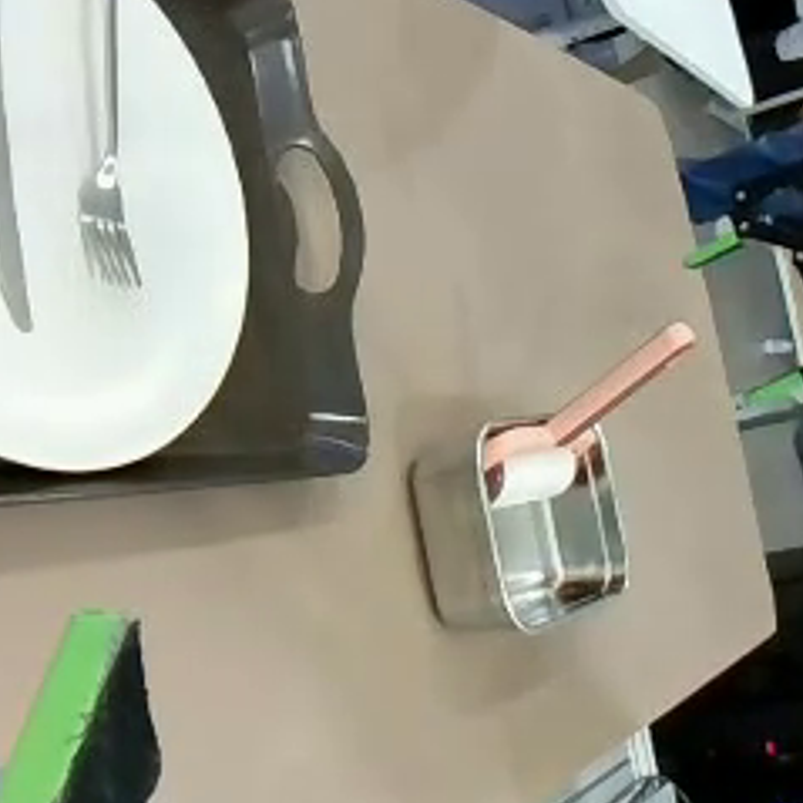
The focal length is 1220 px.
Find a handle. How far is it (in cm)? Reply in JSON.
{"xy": [680, 337], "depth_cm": 75.2}
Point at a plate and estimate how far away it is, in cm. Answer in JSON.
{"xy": [112, 377], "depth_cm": 50.5}
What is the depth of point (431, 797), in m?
0.65
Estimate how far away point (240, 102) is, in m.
0.66
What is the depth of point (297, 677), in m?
0.58
